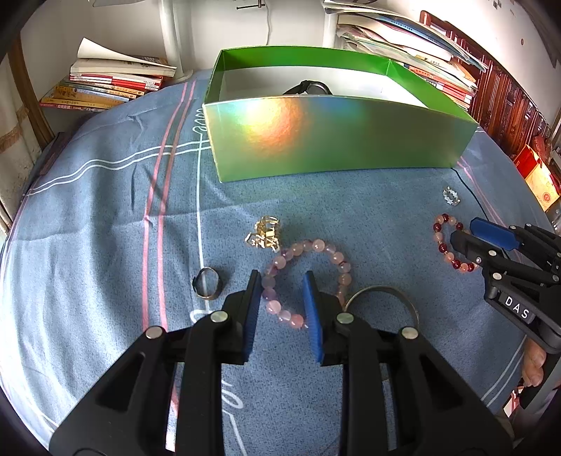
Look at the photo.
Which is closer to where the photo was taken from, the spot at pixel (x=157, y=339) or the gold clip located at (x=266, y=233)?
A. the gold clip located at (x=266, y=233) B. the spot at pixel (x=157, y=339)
B

